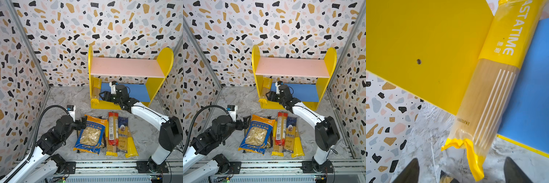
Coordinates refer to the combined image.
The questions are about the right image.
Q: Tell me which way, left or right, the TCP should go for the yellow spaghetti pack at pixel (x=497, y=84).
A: right
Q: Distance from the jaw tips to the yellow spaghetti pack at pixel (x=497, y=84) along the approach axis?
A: ~10 centimeters
